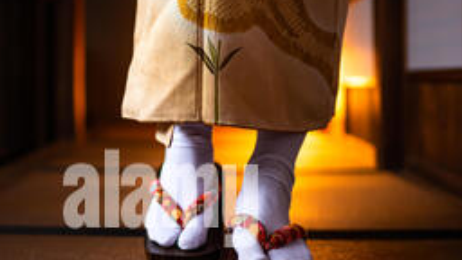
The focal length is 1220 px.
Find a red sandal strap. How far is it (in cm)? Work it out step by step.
Pixel: (262, 232)
Endpoints: (230, 224), (305, 239)
Size in pixels = sqrt((305 - 230)^2 + (239 - 224)^2) = 76 px
Actual size ≈ 10.0 cm
Distance from the camera = focal length * actual size / size in pixels = 1220 * 10.0 / 76 = 160.5 cm
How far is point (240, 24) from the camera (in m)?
1.510
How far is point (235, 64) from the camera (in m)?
1.512
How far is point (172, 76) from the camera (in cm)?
154.4
